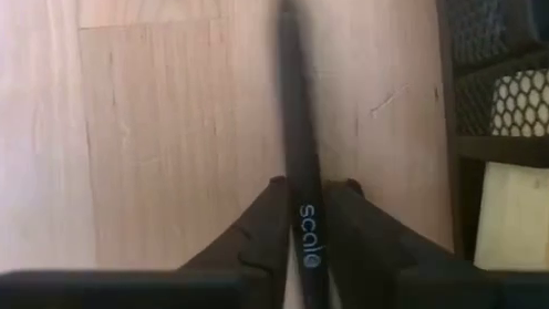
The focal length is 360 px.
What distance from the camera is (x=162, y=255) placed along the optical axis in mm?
109

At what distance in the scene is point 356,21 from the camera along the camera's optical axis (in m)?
0.097

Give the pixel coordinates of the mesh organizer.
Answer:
[498,41]

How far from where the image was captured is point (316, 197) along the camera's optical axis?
3.93 inches

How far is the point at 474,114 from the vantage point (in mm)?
89

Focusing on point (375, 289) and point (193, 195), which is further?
point (193, 195)

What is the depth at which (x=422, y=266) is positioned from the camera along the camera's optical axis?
6.0 centimetres

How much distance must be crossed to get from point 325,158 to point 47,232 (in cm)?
8.7

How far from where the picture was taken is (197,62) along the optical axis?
3.97 inches

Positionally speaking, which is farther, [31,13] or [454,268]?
[31,13]

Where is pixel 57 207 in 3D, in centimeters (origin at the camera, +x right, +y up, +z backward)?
(-6.6, -1.6, -10.9)

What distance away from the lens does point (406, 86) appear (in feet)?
0.324

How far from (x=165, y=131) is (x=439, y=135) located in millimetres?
78

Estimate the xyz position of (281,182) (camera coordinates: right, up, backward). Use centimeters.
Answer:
(0.2, -0.8, -10.0)

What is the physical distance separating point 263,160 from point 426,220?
0.163 ft

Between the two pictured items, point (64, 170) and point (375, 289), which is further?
point (64, 170)

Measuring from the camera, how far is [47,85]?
10.4cm

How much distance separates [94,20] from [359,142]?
83mm

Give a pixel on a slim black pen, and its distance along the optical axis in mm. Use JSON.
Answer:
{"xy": [299, 173], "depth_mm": 101}
